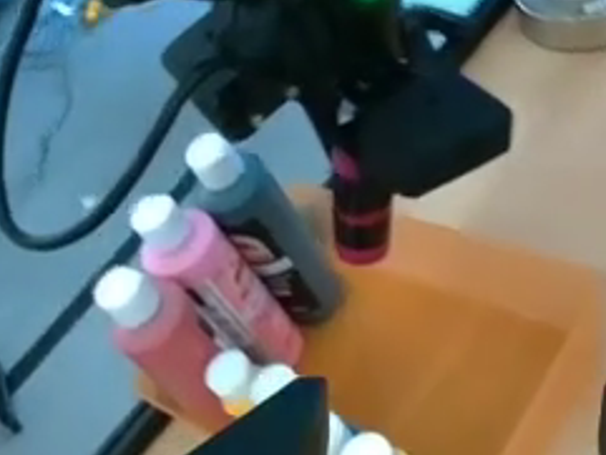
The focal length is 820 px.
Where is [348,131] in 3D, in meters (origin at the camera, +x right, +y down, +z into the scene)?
(0.022, -0.044, 0.378)

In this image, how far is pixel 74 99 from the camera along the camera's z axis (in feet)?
9.010

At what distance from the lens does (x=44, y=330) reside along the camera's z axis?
6.818 ft

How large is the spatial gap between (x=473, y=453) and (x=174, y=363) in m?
0.184

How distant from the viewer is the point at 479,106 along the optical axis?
34.5 cm

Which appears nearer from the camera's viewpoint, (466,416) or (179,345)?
(179,345)

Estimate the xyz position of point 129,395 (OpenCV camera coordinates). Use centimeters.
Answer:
(-37.7, 37.3, 182.0)

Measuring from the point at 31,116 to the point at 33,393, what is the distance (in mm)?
1146

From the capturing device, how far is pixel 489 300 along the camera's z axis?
1.752 feet

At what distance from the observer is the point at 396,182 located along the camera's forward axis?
344 mm

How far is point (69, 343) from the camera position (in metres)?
2.019

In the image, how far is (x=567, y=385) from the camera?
0.442m

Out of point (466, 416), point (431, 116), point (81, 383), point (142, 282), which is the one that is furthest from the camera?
point (81, 383)

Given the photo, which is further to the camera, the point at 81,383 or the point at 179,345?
the point at 81,383

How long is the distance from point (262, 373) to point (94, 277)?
5.772 feet

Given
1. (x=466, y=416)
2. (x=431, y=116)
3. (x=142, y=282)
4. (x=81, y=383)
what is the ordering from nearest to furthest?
(x=431, y=116)
(x=142, y=282)
(x=466, y=416)
(x=81, y=383)

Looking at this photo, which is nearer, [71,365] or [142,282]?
[142,282]

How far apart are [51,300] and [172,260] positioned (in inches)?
69.64

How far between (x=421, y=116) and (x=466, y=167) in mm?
29

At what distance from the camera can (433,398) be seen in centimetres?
51.1

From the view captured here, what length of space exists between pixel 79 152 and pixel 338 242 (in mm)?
2184

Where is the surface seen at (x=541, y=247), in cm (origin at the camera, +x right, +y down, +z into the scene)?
(16.5, 1.4, 54.9)

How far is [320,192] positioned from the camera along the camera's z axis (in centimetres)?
58.3
